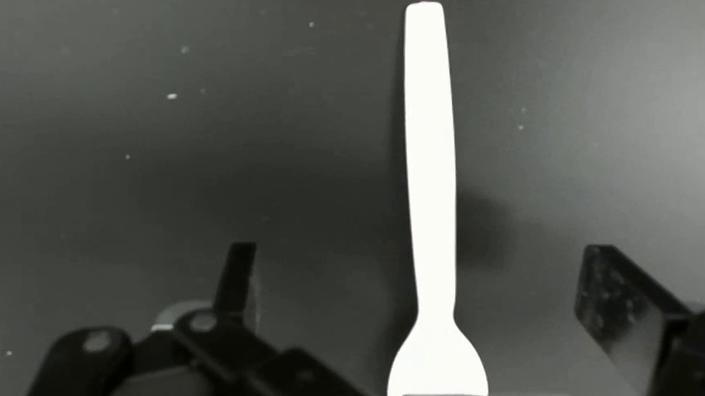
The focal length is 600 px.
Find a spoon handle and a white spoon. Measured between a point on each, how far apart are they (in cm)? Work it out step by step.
Spoon handle: at (428, 85), depth ≈ 16.5 cm
White spoon: at (435, 368), depth ≈ 18.5 cm
Offset in the image plane ≈ 8.4 cm
Depth offset = 18.5 - 16.5 = 2.0 cm
Total distance = sqrt(offset in the image plane^2 + depth offset^2) = sqrt(8.4^2 + 2.0^2) = 8.6 cm
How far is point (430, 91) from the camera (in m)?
0.165
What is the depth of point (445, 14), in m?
0.162
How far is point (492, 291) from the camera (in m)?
0.188
